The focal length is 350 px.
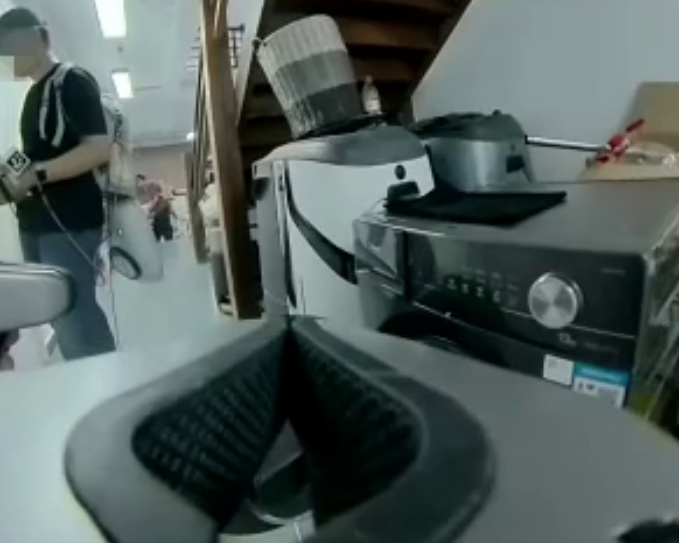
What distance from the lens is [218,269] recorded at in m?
2.41

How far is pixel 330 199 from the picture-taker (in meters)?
1.12

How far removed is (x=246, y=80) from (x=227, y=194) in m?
0.68

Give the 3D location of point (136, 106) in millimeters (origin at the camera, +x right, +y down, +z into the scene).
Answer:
(-2965, -2241, 4182)

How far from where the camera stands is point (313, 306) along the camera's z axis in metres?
1.27

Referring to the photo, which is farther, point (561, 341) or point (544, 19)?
point (544, 19)

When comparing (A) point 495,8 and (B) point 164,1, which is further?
(B) point 164,1

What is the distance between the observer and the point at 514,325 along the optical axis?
19.52 inches

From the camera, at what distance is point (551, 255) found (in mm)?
423

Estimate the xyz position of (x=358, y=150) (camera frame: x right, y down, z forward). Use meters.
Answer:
(0.065, -0.383, 1.088)

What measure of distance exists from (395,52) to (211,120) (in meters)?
1.27

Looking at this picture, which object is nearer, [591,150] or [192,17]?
[591,150]

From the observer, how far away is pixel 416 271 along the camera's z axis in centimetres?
65.3

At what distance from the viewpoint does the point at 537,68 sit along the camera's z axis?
151.7cm

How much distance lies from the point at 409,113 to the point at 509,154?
1019 mm

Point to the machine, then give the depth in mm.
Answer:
[542,257], 434 mm

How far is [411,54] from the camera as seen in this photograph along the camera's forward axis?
1996 millimetres

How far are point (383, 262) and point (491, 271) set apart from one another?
0.873 ft
